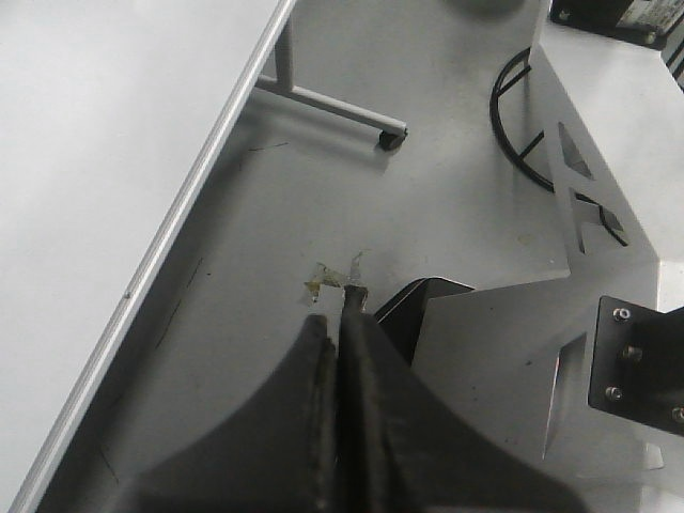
[request] Find the depth of the spot at pixel (92, 129).
[A] 37 centimetres [B] 25 centimetres [C] 54 centimetres
[reply] [A] 37 centimetres
[request] Length of the straight line joining the spot at pixel (362, 156) and the table leg near (331, 102)?
[A] 14 centimetres [B] 31 centimetres
[reply] [A] 14 centimetres
[request] Please determine how far apart the spot at pixel (92, 129) and the spot at pixel (281, 228) are.
[A] 39 centimetres [B] 20 centimetres [C] 78 centimetres
[reply] [C] 78 centimetres
[request] What's the depth of the table leg near (331, 102) in this frame?
[A] 54 centimetres [B] 118 centimetres
[reply] [B] 118 centimetres
